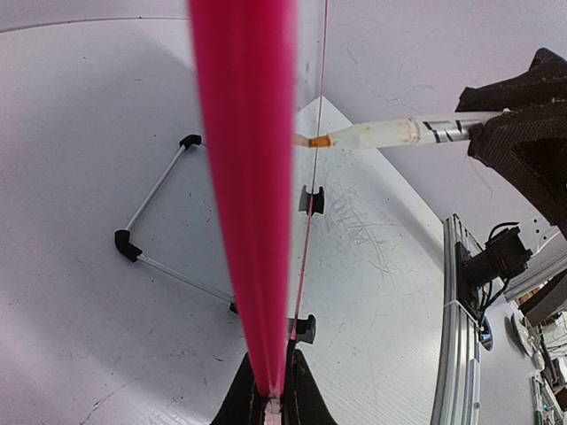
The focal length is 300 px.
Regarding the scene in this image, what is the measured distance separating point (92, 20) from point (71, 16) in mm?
37

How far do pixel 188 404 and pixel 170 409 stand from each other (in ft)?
0.043

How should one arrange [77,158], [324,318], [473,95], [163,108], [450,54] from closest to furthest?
[473,95]
[77,158]
[324,318]
[163,108]
[450,54]

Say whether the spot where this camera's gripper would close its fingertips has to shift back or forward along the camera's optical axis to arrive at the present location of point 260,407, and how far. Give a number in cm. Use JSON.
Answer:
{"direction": "back", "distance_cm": 2.7}

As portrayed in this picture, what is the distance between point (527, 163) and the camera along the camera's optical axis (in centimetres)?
9.2

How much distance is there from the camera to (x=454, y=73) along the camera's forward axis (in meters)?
0.526

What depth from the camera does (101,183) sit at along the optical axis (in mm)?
221

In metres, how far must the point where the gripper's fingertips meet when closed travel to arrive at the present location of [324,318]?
0.195

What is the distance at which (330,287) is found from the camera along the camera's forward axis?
0.998ft

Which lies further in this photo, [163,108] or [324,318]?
[163,108]

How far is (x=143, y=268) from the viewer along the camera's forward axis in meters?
0.204

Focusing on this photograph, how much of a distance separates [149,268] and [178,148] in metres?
0.139

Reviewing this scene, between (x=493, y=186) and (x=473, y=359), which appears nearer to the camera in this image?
(x=473, y=359)

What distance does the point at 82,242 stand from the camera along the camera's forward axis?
0.609 feet

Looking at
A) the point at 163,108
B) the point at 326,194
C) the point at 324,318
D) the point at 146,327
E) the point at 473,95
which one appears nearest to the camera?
the point at 473,95

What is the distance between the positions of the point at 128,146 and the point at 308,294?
0.223 m

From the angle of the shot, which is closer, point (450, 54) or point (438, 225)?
point (450, 54)

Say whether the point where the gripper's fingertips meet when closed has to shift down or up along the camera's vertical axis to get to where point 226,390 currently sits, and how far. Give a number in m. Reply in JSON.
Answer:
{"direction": "down", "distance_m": 0.077}

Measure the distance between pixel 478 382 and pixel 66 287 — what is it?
1.728ft

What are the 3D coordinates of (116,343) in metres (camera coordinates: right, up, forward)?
(-0.102, -0.088, 0.162)

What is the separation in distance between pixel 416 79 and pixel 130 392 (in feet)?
2.300

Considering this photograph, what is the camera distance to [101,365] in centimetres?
14.8

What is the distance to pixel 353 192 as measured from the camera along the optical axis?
1.492ft

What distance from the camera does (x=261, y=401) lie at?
0.067 metres

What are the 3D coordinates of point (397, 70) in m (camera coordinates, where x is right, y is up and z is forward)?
(0.267, 0.300, 0.580)

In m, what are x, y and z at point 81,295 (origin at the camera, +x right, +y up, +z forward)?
(-0.128, -0.058, 0.165)

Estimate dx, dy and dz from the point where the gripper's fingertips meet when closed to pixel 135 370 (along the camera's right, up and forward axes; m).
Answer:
(-0.090, -0.052, 0.065)
